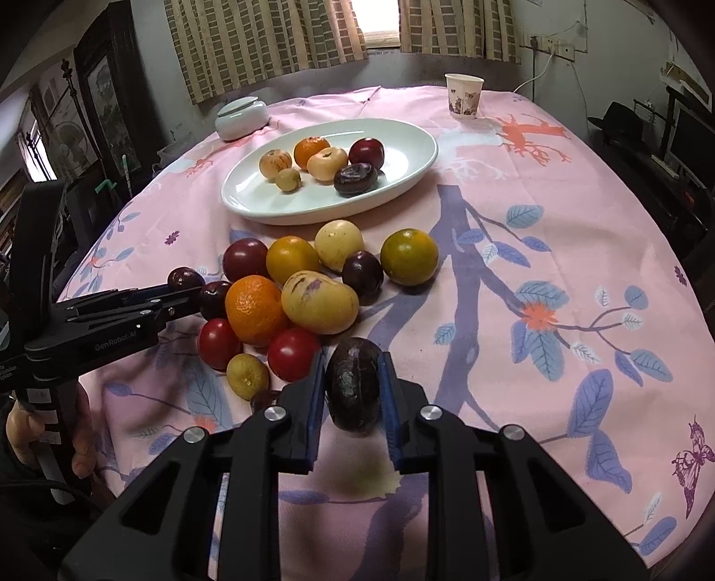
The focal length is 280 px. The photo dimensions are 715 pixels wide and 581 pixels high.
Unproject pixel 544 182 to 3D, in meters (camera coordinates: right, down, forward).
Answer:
(0.213, -0.123, 0.236)

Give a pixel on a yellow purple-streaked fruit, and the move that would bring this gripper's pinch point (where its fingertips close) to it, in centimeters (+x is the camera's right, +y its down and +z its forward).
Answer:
(320, 304), offset (-1.9, -3.0, 1.2)

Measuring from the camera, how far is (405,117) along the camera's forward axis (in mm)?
429

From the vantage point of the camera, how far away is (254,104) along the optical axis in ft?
1.685

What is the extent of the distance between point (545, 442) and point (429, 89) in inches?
29.81

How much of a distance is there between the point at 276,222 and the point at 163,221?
248 millimetres

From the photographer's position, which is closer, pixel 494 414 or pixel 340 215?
pixel 494 414

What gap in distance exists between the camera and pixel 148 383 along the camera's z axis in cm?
16.5

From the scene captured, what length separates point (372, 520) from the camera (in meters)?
0.086

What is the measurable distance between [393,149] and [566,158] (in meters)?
0.250

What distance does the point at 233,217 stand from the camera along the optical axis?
0.944 ft

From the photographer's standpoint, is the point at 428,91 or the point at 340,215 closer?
the point at 340,215

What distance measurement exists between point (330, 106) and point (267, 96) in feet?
2.644

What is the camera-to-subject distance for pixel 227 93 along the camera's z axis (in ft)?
3.407

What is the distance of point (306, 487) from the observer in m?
0.112

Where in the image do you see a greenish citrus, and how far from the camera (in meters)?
[409,257], 0.167 meters

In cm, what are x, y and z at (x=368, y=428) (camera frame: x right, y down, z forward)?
(0.8, 7.2, 13.2)

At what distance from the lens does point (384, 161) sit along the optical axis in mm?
304

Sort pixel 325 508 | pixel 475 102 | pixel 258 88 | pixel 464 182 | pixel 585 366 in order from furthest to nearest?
pixel 258 88, pixel 475 102, pixel 464 182, pixel 585 366, pixel 325 508
